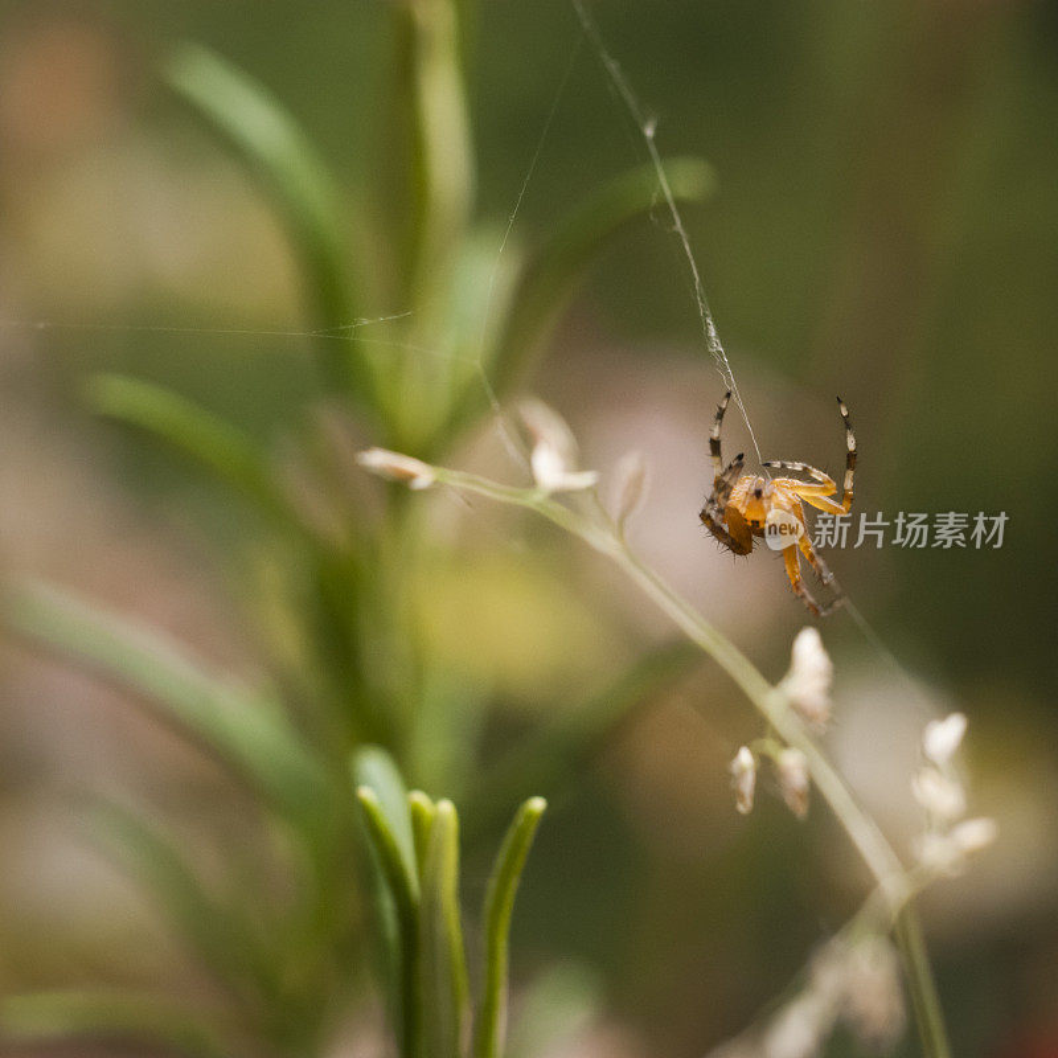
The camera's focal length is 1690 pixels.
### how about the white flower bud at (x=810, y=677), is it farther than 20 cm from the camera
no

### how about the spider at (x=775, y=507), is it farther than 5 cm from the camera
yes

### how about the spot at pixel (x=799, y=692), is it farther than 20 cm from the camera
no

